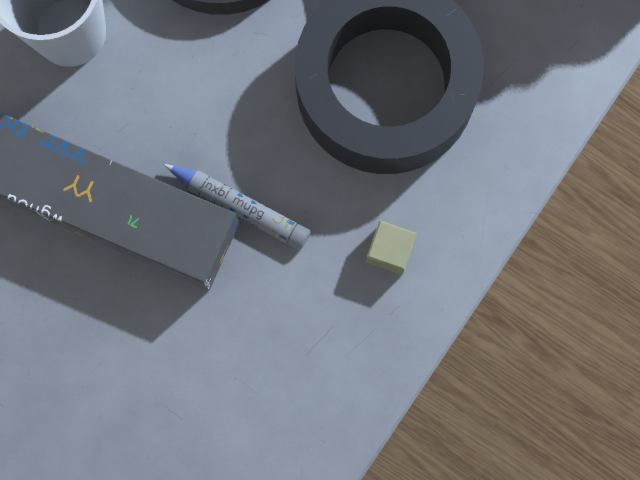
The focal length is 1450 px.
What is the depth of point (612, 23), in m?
0.94
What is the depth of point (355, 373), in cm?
90.7
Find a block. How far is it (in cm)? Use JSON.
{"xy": [391, 247], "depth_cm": 89.4}
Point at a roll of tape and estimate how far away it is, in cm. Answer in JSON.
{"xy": [377, 141], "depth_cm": 88.1}
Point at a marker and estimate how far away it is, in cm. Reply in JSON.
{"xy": [242, 206], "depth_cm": 90.9}
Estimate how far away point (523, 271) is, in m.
1.78
